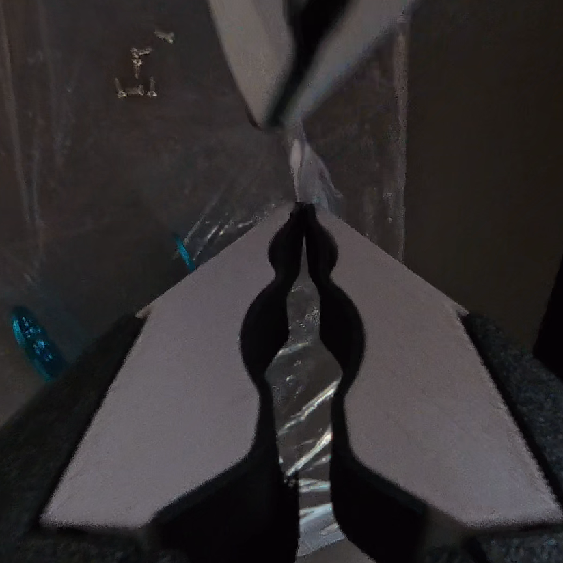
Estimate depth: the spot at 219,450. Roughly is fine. roughly 0.07 metres
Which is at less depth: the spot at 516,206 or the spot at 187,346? the spot at 187,346
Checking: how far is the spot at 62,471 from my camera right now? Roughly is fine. roughly 0.07 metres
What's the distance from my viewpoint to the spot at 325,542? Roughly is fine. roughly 0.28 metres
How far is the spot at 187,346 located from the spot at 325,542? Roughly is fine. roughly 0.23 metres
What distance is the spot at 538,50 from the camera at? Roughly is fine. roughly 0.22 metres
